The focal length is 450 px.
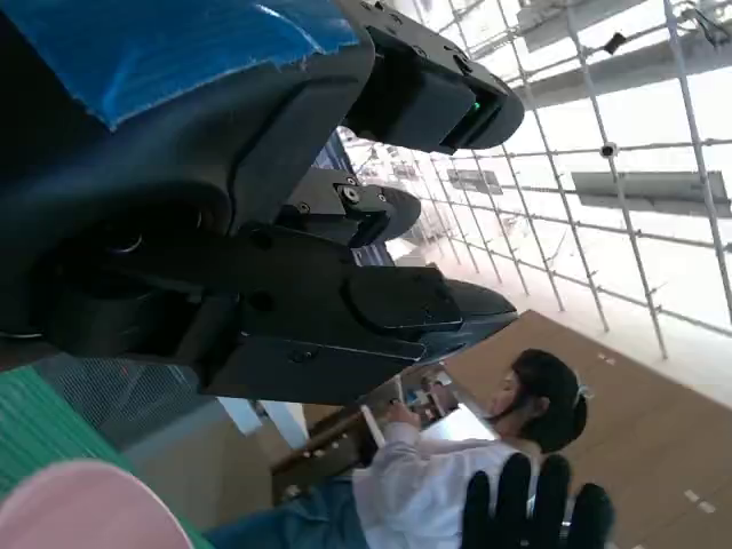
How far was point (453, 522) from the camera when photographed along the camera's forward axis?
772 millimetres

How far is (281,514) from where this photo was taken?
866mm

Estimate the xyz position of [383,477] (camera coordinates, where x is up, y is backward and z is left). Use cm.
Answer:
(-37.8, -84.3, -3.6)

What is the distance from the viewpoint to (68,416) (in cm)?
40.5

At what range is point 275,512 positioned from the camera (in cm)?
86.8

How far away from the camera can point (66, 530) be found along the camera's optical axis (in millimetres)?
263

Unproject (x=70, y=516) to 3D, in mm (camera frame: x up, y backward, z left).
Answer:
(-141, -262, 173)

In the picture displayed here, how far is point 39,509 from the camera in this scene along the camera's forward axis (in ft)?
0.761

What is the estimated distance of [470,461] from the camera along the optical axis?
813mm

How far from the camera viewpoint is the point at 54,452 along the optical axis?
0.367 m

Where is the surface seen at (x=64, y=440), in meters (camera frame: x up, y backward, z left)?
(-0.142, -0.385, 0.260)

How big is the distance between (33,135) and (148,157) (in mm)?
11

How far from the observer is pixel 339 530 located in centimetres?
83.7
